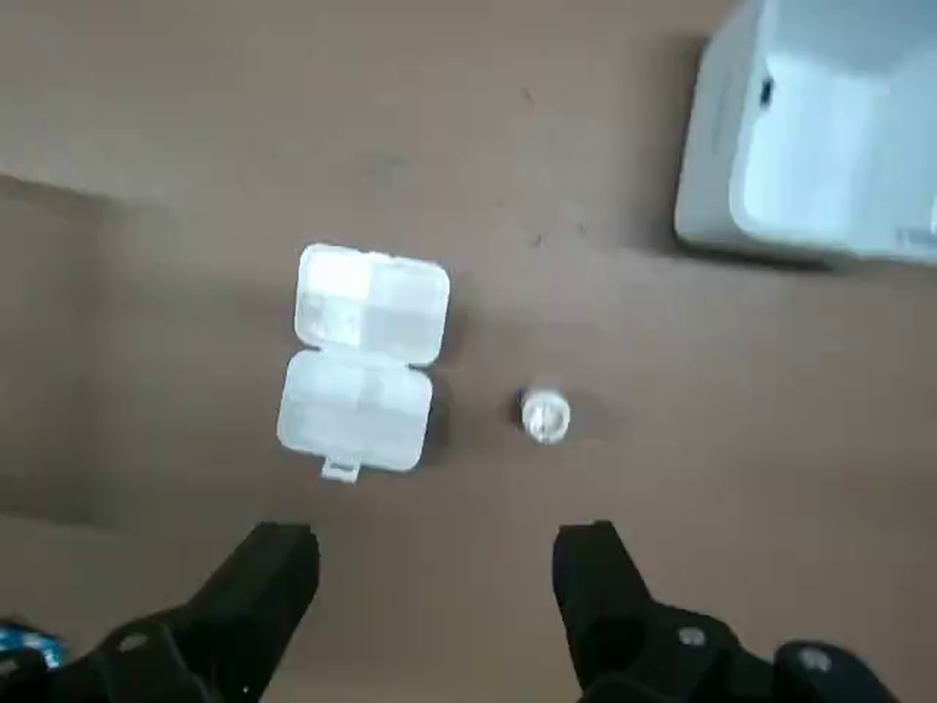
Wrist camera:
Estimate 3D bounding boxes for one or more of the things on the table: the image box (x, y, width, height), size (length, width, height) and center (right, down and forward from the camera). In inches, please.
small white cylinder: [521, 388, 50, 57], [1.4, 1.3, 1.9], [2.1, 1.7, 16.1] in
white plastic bin: [277, 245, 172, 237], [6.4, 4.3, 1.0], [-3.1, 0.4, 16.6] in

